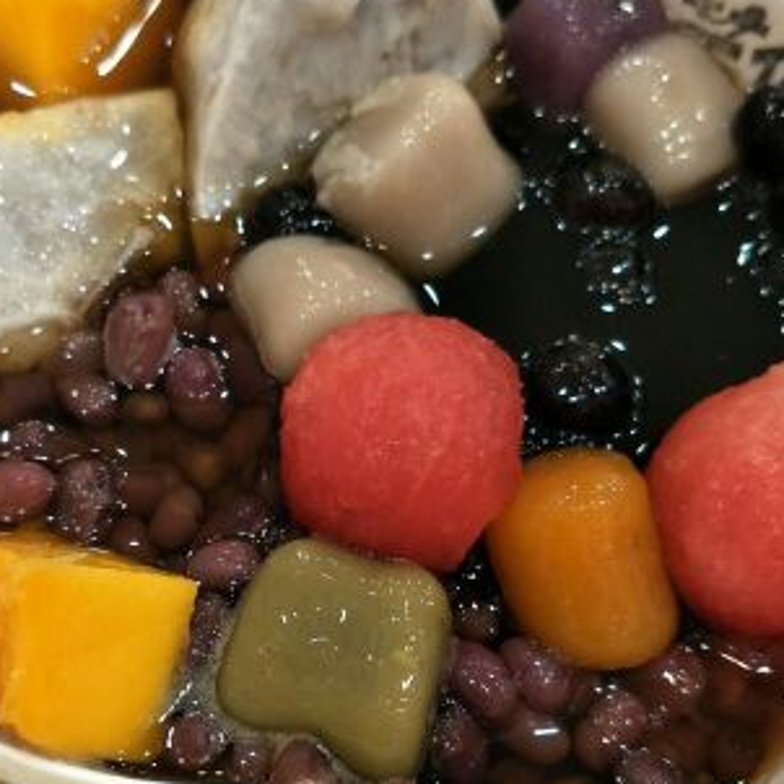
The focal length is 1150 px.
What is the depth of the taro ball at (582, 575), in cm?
13.9
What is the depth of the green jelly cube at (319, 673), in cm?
13.6
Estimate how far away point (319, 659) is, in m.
0.127
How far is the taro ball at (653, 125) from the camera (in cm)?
15.6
